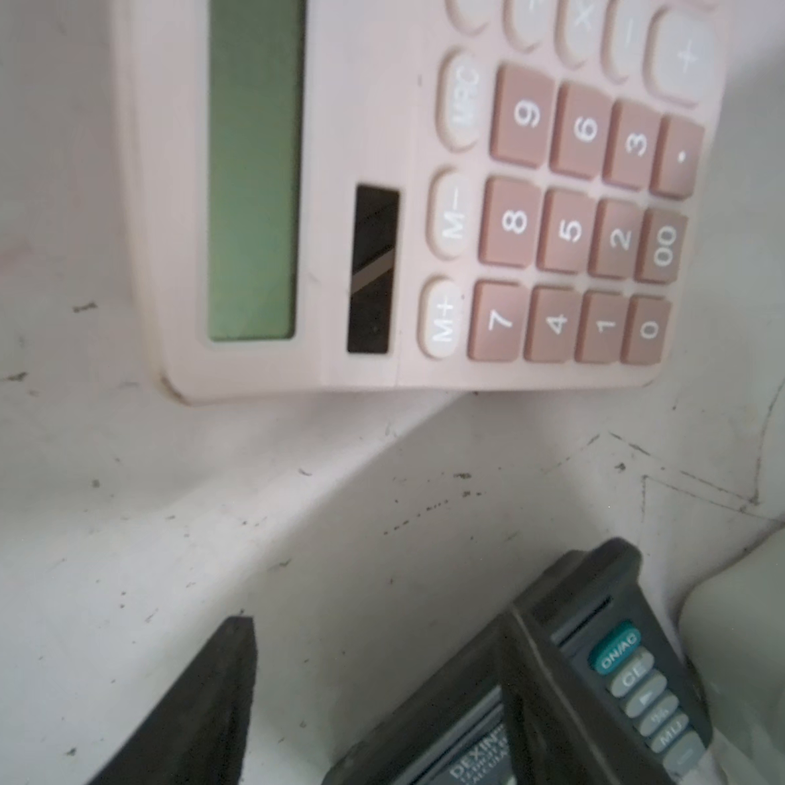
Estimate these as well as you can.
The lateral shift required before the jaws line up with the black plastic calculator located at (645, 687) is 0.08m to the right.
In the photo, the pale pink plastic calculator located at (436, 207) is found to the right of the gripper.
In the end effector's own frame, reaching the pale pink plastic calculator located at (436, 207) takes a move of 0.01m to the right, 0.08m up and 0.04m forward.
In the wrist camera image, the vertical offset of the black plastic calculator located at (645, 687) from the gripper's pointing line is 0.05m down.
